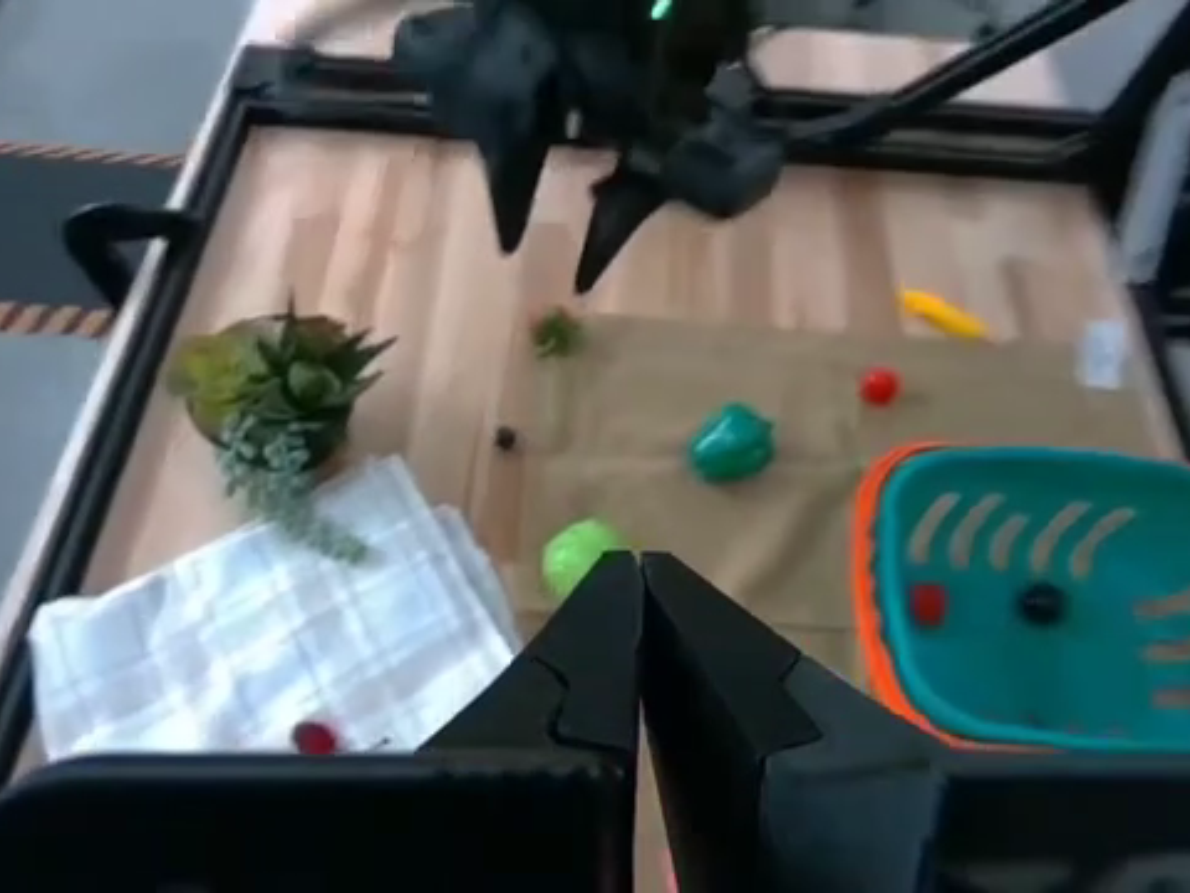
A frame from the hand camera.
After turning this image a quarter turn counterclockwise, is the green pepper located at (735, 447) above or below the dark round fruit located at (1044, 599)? below
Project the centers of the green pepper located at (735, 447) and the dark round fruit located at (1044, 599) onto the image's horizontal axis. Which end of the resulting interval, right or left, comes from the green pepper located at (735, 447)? left
